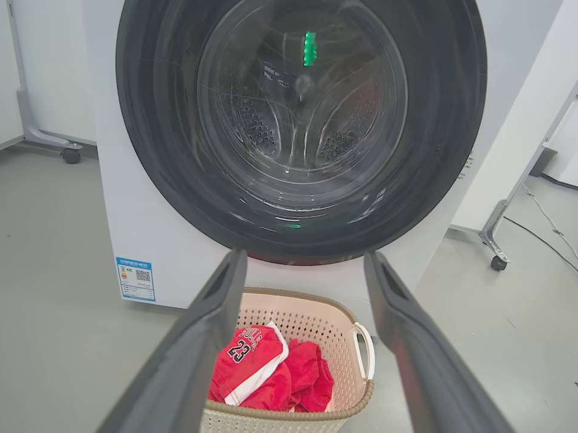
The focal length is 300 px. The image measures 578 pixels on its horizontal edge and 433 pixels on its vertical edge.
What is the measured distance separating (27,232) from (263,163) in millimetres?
631

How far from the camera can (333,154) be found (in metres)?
0.470

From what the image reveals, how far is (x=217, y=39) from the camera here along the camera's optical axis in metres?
0.393

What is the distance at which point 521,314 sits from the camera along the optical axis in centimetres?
75.5

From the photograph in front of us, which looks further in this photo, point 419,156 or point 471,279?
point 471,279

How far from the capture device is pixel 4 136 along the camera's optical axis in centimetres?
96.2

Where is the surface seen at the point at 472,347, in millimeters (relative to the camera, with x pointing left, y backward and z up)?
(-424, -629, -303)

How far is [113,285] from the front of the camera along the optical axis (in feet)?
2.105

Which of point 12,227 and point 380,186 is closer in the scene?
point 380,186

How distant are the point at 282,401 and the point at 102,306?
407 mm

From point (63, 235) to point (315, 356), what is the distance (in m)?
0.668

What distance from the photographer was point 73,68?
0.945m

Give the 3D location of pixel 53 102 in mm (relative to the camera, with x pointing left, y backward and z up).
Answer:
(768, -1001, 373)

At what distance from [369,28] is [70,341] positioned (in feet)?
2.224

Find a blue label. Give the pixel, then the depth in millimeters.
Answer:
(135, 278), 574 millimeters

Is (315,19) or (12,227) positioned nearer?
(315,19)

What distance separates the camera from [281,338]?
1.647ft

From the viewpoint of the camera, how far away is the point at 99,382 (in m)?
0.467
